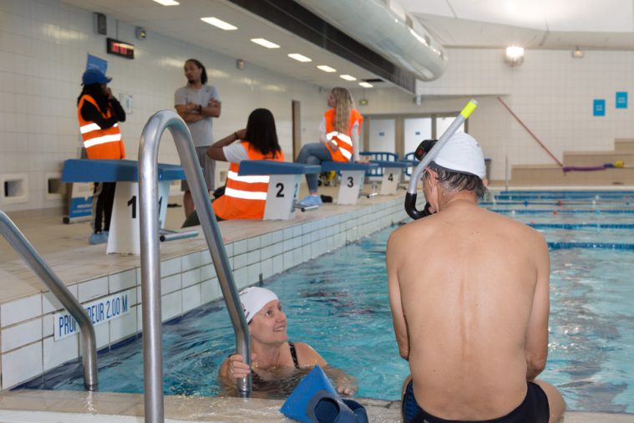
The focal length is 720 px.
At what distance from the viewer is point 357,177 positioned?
9180 millimetres

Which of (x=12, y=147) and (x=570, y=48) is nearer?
(x=12, y=147)

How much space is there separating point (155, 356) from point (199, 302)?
3006mm

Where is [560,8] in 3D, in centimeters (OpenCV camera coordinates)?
(535, -444, 1569)

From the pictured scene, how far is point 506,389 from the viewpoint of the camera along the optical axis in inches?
70.4

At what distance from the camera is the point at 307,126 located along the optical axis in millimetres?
18000

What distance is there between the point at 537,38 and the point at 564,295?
14.1m

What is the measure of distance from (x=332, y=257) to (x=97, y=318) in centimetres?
384

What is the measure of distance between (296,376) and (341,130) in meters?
6.04

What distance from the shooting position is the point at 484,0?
49.8 ft

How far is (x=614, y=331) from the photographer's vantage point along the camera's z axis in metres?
4.32

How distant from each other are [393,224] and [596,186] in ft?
32.4

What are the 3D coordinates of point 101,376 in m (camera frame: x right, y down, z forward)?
(-0.98, 0.75, 3.25)

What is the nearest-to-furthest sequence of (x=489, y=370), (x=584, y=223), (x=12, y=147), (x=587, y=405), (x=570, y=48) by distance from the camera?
(x=489, y=370), (x=587, y=405), (x=12, y=147), (x=584, y=223), (x=570, y=48)

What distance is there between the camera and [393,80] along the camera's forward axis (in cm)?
1611

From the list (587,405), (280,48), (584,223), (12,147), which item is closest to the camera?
(587,405)

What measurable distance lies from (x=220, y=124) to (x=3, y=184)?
5568mm

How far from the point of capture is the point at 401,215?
1115 centimetres

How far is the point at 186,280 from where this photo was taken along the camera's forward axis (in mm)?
4477

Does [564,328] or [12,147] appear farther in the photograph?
[12,147]

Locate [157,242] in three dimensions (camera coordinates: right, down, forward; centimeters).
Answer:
(-37, 7, 165)

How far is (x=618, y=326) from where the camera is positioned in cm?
444
